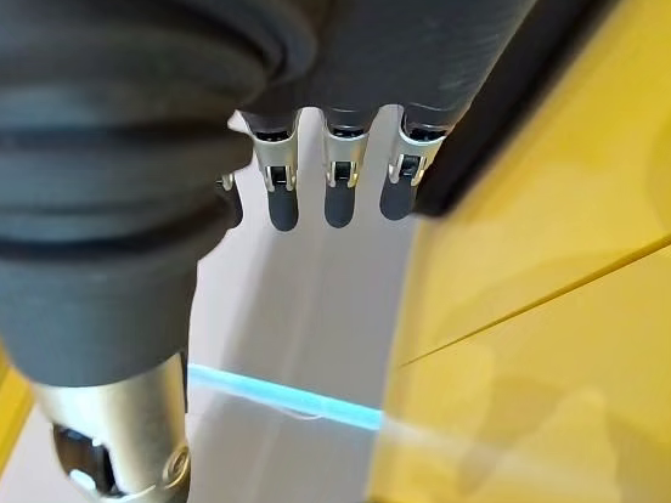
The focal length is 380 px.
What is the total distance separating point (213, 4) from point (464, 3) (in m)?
0.043

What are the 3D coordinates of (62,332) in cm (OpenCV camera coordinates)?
(-4.4, 1.3, 5.9)

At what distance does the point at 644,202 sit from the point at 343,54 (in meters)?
0.147

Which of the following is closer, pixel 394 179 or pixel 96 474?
pixel 96 474

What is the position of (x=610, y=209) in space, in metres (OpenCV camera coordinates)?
(0.123, -0.018, 0.179)

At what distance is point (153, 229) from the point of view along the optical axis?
57 millimetres

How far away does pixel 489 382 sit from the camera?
21.7 cm

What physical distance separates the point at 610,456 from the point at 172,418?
14.4 centimetres

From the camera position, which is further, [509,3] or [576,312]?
[576,312]

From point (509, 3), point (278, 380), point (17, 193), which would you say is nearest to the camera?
point (17, 193)

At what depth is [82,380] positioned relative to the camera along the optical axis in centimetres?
6.7

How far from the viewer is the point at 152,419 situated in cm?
7.9

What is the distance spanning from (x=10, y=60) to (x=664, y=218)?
0.190 m

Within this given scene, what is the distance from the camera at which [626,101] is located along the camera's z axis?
19.9cm

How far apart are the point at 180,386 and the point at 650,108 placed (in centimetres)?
22.0

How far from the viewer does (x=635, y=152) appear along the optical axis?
179mm

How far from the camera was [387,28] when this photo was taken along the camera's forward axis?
7.5 centimetres

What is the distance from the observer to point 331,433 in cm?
62.7

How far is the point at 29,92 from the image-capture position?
43 millimetres

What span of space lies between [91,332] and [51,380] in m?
0.016

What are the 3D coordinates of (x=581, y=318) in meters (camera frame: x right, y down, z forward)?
(0.107, 0.030, 0.170)

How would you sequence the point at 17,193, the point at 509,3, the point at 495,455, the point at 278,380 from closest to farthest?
the point at 17,193 → the point at 509,3 → the point at 495,455 → the point at 278,380

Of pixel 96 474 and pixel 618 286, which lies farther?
pixel 618 286
